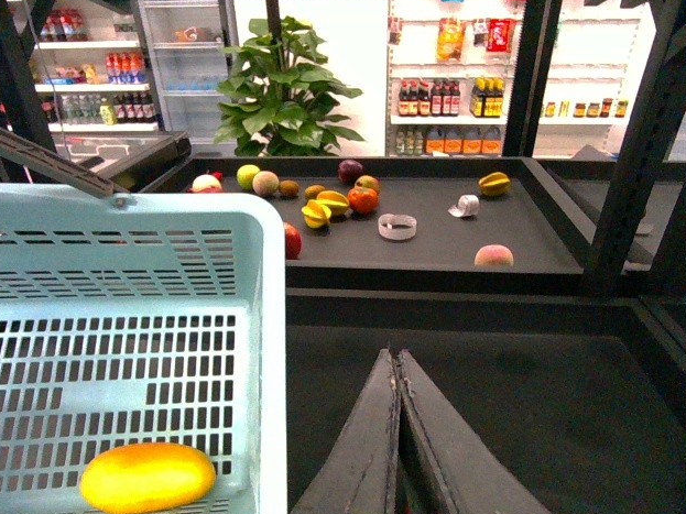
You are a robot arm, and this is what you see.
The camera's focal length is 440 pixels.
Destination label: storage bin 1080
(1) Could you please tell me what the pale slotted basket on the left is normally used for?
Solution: It is normally used for holding and carrying items.
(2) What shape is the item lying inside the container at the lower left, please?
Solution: A rounded, elongated oval.
(3) Seen from the camera, which is farther off, the spot at <30, 128> or the basket at pixel <138, 225>? Answer in a sentence.
Solution: It would be the spot at <30, 128>.
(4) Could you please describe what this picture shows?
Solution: It shows a shop-like scene with a pale basket holding a yellow-orange item in front, a dark display with scattered fruit behind it, and stocked shelves and a leafy plant in the background.
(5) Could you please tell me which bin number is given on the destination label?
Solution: The label gives bin number 1080.
